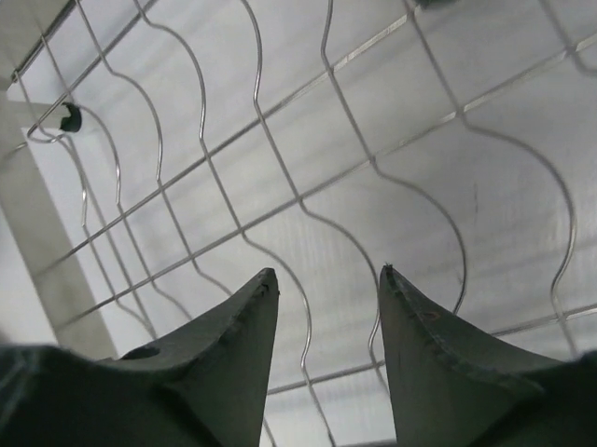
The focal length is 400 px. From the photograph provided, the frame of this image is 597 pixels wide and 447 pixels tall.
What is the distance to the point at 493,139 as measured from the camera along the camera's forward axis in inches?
5.71

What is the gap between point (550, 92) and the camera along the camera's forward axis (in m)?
0.13

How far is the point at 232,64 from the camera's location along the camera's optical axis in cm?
20.6

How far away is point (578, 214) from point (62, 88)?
0.980 ft

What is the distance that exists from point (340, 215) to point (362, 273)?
28mm

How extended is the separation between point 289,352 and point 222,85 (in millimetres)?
143

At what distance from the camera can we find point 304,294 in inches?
7.84

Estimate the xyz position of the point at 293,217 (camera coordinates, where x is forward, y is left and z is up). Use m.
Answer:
(0.198, 0.002, 0.003)

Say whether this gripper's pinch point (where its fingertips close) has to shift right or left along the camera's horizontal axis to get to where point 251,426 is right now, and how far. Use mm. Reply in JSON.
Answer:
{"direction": "left", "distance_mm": 23}

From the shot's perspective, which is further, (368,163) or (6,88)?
(6,88)

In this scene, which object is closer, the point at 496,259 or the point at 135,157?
the point at 496,259

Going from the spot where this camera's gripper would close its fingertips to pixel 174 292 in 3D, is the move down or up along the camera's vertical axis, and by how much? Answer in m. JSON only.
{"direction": "down", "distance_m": 0.023}

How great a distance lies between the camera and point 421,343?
0.08 m

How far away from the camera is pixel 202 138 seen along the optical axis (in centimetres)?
22.2

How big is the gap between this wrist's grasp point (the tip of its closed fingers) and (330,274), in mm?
42

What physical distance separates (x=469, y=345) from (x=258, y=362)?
0.175 ft

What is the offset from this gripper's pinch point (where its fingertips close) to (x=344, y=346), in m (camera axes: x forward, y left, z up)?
(0.044, -0.011, -0.041)

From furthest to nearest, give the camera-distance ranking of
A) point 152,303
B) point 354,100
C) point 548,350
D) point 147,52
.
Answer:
1. point 152,303
2. point 147,52
3. point 354,100
4. point 548,350

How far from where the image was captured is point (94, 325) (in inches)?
10.55

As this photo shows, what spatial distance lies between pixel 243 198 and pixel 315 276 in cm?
5.6

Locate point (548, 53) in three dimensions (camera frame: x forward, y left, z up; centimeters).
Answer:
(13.2, -8.7, 5.9)

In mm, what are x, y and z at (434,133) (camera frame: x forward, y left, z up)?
(157, -55, 36)

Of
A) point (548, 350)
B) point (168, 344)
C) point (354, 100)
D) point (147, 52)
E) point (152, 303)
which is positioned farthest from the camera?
point (152, 303)

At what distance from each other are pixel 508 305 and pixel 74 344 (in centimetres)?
24.6

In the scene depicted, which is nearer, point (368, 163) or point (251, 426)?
point (251, 426)

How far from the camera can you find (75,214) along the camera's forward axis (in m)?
0.29

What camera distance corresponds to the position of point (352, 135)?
0.579ft
